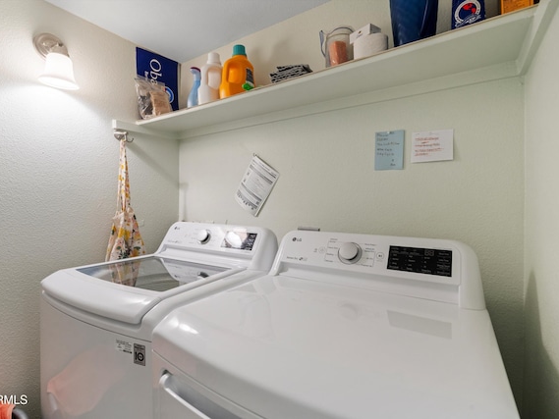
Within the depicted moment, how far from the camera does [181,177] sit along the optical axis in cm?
189

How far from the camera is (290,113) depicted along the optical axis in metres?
1.41

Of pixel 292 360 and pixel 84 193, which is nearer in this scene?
pixel 292 360

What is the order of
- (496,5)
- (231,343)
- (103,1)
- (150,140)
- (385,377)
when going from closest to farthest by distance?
(385,377), (231,343), (496,5), (103,1), (150,140)

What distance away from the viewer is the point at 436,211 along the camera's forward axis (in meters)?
1.09

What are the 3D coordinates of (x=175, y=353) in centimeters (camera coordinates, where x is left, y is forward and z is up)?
(23, 61, -32)

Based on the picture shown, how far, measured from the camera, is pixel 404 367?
19.3 inches

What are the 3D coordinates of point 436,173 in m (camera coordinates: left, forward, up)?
(-0.60, 1.08, 0.14)

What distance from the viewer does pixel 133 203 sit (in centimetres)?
163

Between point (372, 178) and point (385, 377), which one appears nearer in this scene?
point (385, 377)

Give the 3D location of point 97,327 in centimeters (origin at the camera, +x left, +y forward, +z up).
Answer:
(53, 79, -34)

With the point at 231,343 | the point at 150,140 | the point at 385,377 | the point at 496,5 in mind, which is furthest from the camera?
the point at 150,140

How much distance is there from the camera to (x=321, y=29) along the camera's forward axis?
4.30 ft

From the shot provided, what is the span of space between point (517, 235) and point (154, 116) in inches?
69.2

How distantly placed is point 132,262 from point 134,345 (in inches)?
27.9

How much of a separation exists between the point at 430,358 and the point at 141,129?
1751mm

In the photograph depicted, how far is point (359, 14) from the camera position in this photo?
1.22 m

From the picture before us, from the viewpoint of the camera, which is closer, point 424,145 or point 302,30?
point 424,145

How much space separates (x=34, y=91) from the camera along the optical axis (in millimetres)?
1233

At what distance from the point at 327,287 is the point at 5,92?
156 cm

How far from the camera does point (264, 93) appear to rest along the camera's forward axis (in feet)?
3.89

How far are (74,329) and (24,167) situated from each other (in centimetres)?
84

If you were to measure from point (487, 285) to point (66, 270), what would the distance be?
63.1 inches
